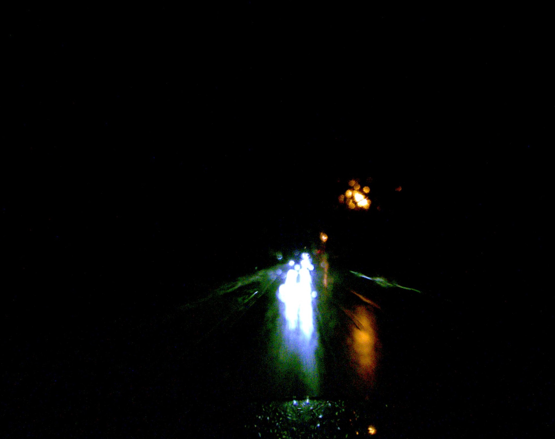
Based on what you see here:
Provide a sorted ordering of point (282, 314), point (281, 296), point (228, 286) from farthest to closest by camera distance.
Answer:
point (228, 286) > point (281, 296) > point (282, 314)

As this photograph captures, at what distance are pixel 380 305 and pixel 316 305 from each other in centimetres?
211

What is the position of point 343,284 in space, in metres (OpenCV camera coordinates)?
(3.73, 3.61, 15.05)

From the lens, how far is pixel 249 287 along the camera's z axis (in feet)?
50.9

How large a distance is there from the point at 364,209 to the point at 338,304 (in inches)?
899

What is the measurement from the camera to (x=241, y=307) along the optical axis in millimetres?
8757

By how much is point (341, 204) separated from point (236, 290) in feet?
95.9

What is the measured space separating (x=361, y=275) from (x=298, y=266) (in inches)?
535

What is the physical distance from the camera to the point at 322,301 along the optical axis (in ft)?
32.2

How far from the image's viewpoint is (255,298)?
442 inches

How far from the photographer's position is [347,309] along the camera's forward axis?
8180 millimetres

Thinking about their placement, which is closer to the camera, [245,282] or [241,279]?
[245,282]

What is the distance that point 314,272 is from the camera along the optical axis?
2496 cm

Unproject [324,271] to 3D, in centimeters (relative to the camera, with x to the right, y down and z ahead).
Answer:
(448, 493, 2572)

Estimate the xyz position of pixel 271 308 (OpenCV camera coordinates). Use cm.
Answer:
(-22, 294, 895)

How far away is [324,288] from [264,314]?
625 cm

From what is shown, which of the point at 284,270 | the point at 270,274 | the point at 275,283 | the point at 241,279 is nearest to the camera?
the point at 275,283

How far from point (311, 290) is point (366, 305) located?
442cm

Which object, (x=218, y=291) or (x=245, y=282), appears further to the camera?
(x=245, y=282)

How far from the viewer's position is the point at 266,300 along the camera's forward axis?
34.6 feet

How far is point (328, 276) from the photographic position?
2088 cm

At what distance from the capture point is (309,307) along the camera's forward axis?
8759 millimetres

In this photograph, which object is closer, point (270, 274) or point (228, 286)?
point (228, 286)
